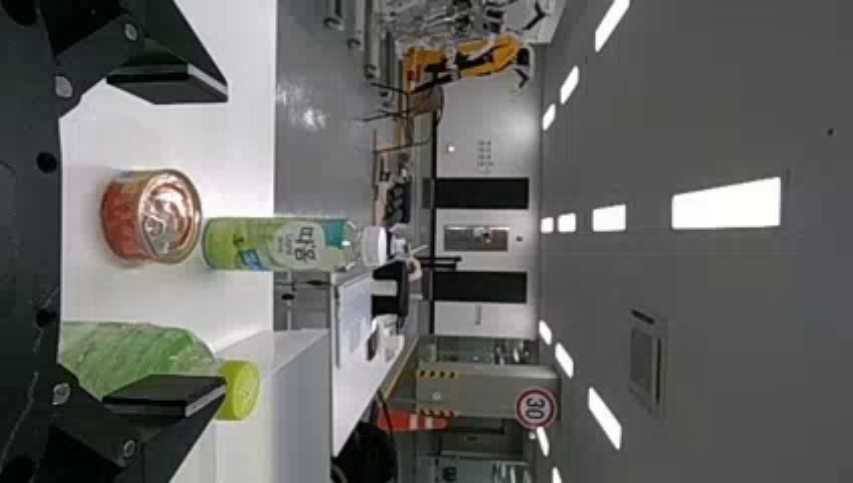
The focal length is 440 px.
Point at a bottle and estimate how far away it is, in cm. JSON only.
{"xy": [250, 244], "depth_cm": 41.5}
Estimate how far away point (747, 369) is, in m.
2.143
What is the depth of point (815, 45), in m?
1.792
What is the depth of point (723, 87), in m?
2.458
